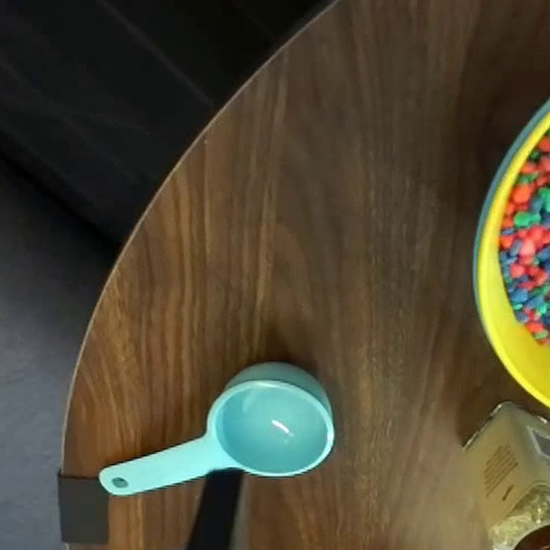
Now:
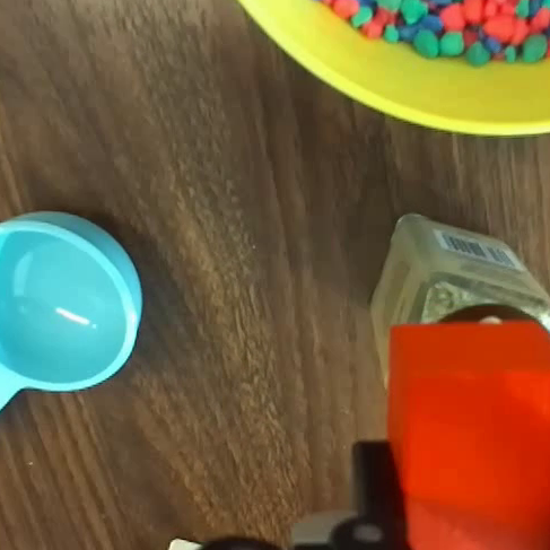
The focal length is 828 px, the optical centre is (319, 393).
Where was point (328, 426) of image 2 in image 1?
[407, 508]
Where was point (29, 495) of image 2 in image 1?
[187, 514]
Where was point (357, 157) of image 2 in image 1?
[486, 362]
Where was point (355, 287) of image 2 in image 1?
[455, 432]
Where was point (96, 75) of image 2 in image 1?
[339, 283]
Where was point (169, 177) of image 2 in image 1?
[363, 349]
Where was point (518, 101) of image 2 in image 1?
out of view
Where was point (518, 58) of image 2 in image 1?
out of view
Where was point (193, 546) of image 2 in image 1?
out of view
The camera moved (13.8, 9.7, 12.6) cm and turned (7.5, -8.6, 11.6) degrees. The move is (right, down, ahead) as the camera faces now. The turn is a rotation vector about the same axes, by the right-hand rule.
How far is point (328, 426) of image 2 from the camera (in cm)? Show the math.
Match in image 1: (407, 508)
Lens distortion: small
With the camera's turn undone = (407, 508) rotated by (-7.5, 8.6, -11.6) degrees = (573, 591)
Shift in x = 573 - 328 = 245 px
Pixels from centre = 573 - 319 = 254 px
Depth = (focal length × move right - pixels from centre × move ahead) / shift = (828 × 13.8 - 254 × 12.6) / 245 = (11426.4 - 3200.4) / 245 = 8226 / 245 = 33.6 cm
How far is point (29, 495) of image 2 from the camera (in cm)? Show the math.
Match in image 1: (187, 514)
Lens distortion: small
With the camera's turn undone = (187, 514) rotated by (-7.5, 8.6, -11.6) degrees = (348, 637)
Shift in x = 348 - 29 = 319 px
Pixels from centre = 348 - 319 = 29 px
Depth = (focal length × move right - pixels from centre × move ahead) / shift = (828 × 13.8 - 29 × 12.6) / 319 = (11426.4 - 365.4) / 319 = 11061 / 319 = 34.7 cm
